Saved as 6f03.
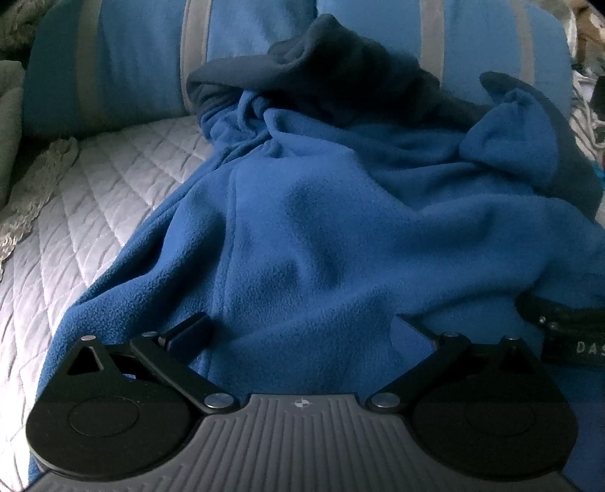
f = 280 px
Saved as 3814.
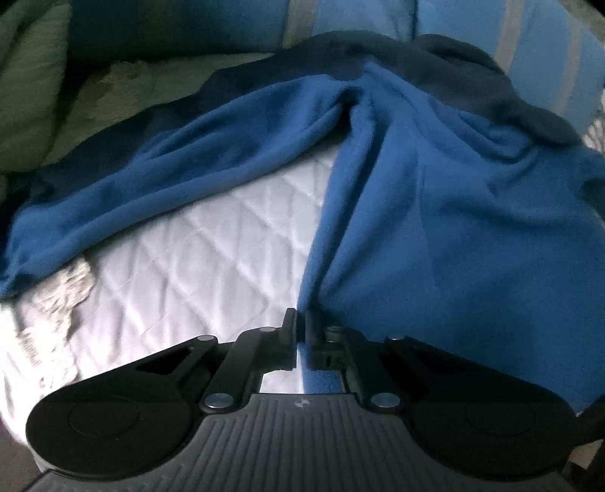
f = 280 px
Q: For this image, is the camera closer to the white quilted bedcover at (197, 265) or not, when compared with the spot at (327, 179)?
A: yep
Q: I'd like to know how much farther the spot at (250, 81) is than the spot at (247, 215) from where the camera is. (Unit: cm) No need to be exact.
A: approx. 7 centimetres
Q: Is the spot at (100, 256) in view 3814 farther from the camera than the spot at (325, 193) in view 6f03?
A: yep
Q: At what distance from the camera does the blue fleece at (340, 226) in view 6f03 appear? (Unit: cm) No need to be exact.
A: approx. 16 centimetres
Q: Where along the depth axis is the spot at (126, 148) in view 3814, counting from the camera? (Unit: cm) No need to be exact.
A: approx. 24 centimetres
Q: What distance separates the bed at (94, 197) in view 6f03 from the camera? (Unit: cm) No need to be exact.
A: approx. 27 centimetres
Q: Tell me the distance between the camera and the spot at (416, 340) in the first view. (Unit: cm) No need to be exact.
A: approx. 11 centimetres
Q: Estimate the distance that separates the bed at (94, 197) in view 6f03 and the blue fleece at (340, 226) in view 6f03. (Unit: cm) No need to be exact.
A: approx. 30 centimetres
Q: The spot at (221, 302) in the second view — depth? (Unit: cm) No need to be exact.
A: approx. 20 centimetres
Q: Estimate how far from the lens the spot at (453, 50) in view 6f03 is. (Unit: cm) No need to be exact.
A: approx. 32 centimetres
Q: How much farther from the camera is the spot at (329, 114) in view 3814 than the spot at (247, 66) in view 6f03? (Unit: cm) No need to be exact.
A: 5 centimetres
